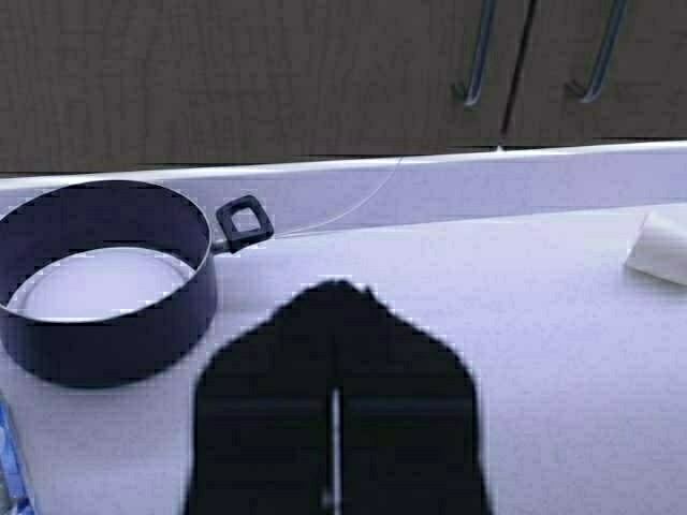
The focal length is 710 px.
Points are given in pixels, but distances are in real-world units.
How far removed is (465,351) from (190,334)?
0.270m

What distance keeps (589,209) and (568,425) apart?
14.21 inches

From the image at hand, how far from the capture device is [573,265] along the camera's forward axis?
828mm

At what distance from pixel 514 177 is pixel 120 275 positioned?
472 millimetres

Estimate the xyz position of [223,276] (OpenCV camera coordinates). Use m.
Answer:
(-0.134, -0.003, 0.790)

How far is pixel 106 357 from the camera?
2.084 ft

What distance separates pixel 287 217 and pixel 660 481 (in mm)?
478

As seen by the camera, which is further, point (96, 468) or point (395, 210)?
point (395, 210)

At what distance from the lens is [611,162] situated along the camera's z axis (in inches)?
34.65

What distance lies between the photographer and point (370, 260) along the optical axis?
2.694ft

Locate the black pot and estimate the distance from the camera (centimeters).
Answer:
[102,279], 74.2 centimeters

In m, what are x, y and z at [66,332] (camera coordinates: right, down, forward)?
(-0.235, 0.045, 0.601)

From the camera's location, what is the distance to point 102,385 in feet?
2.156

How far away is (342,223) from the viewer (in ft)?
2.834

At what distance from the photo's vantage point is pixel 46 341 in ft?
1.981

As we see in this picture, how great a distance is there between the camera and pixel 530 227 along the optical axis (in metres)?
0.881
